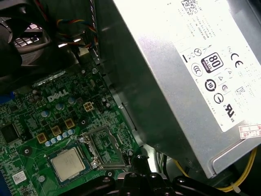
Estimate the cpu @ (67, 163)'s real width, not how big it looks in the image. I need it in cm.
3.2
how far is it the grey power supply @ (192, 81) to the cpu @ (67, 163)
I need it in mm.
179
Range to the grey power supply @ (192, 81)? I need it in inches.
3.4
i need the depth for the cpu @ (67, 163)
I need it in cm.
19.6
